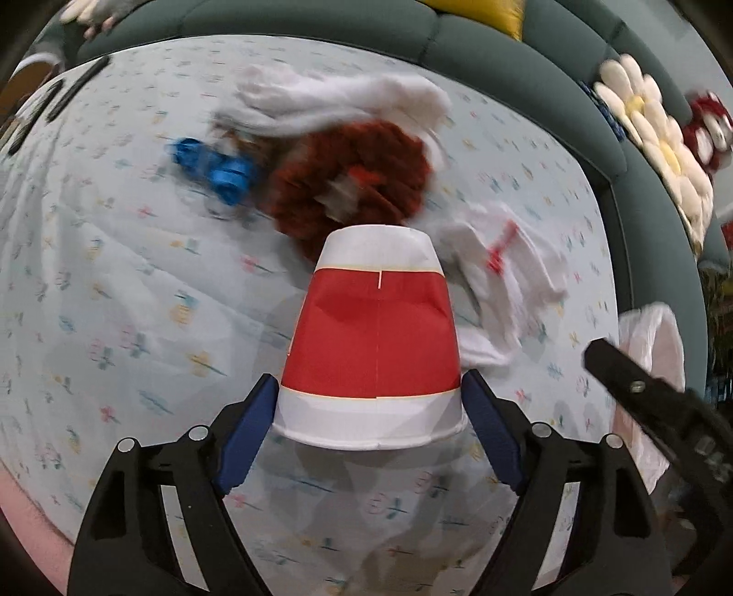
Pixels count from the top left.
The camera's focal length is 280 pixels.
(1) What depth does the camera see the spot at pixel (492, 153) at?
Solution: Approx. 23.4 centimeters.
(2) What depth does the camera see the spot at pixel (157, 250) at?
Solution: Approx. 14.3 centimeters.
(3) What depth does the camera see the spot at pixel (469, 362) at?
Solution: Approx. 16.8 centimeters.
